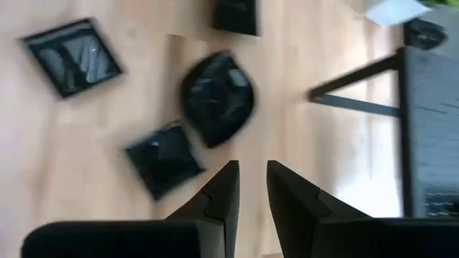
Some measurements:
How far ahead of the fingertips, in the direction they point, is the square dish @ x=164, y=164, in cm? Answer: That'd be 11.3 centimeters.
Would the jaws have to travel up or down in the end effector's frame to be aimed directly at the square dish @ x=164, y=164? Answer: Go down.
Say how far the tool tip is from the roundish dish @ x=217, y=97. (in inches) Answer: roughly 5.9 inches
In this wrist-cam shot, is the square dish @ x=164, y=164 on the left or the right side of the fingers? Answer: From what I can see, left.
